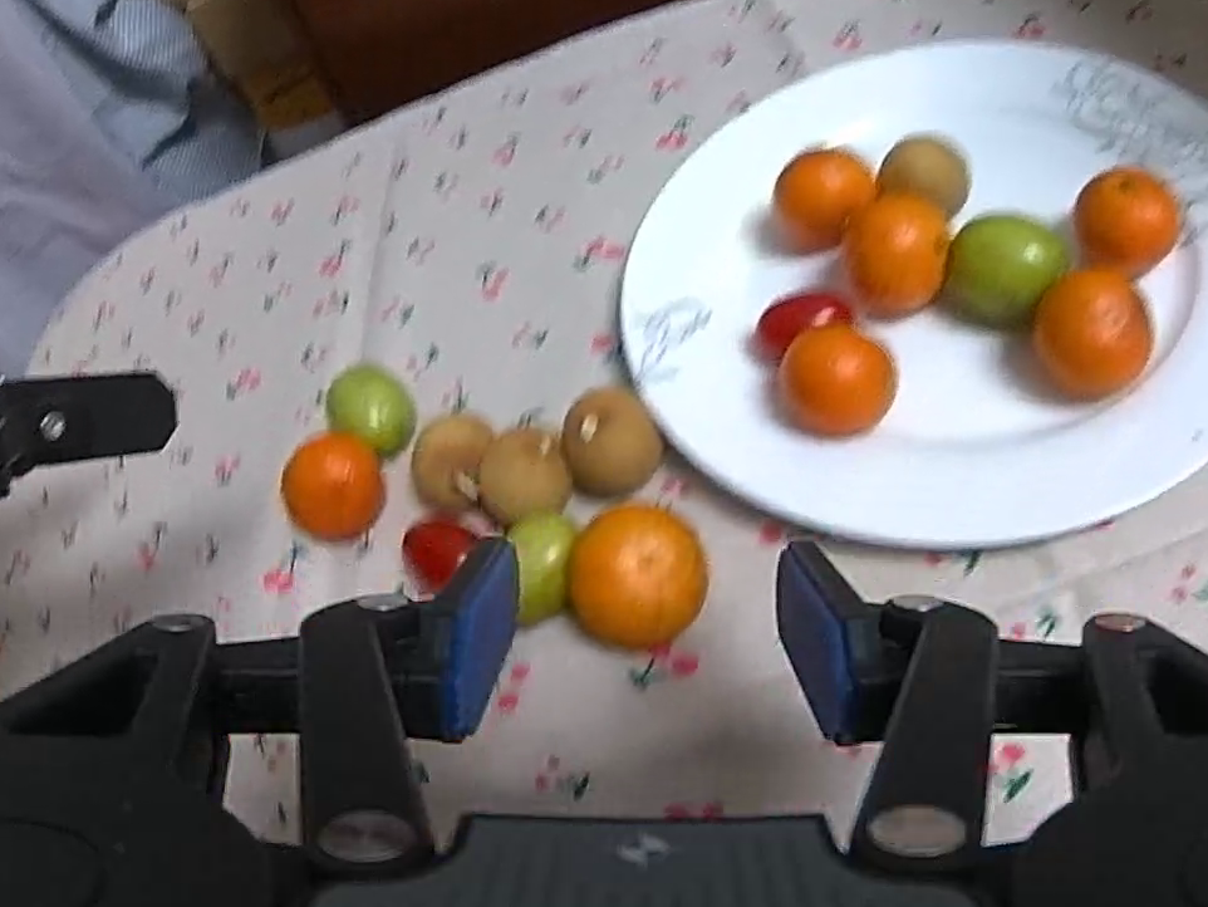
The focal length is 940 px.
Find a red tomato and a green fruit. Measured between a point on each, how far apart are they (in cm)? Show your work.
Red tomato: pixel (810, 309), depth: about 25.3 cm
Green fruit: pixel (1005, 264), depth: about 23.3 cm
Difference in the image plane: about 5.1 cm
Depth difference = 25.3 - 23.3 = 2.0 cm
Total distance = sqrt(difference in the image plane^2 + depth difference^2) = sqrt(5.1^2 + 2.0^2) = 5.5 cm
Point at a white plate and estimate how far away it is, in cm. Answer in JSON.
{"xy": [977, 457], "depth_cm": 21.9}
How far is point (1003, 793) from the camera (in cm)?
16.8
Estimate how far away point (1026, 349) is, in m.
0.241
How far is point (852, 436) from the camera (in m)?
0.236
